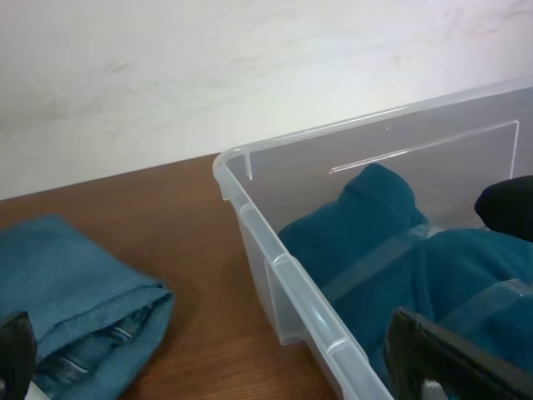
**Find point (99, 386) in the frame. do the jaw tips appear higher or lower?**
Higher.

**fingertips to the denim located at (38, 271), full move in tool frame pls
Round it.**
Left 16 centimeters, then down 13 centimeters, then forward 19 centimeters.

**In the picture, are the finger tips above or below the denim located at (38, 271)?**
Below.

